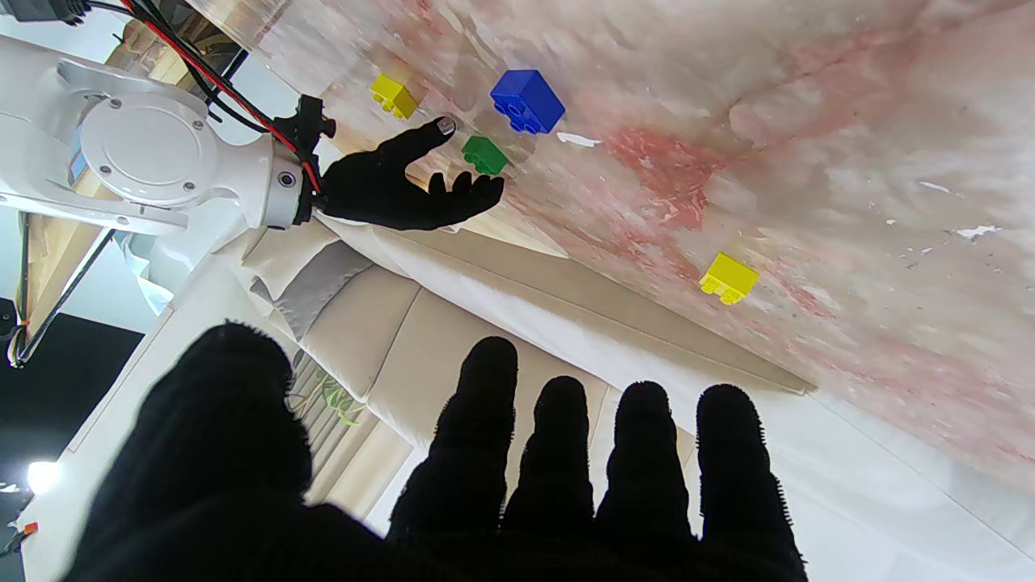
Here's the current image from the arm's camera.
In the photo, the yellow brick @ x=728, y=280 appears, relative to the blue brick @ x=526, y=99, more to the right.
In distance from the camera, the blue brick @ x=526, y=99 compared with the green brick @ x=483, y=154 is closer.
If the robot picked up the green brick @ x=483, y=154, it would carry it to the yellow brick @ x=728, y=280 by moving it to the right in the frame.
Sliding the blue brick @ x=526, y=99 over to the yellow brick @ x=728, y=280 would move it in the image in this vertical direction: down.
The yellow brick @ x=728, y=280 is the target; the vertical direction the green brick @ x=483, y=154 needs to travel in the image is down.
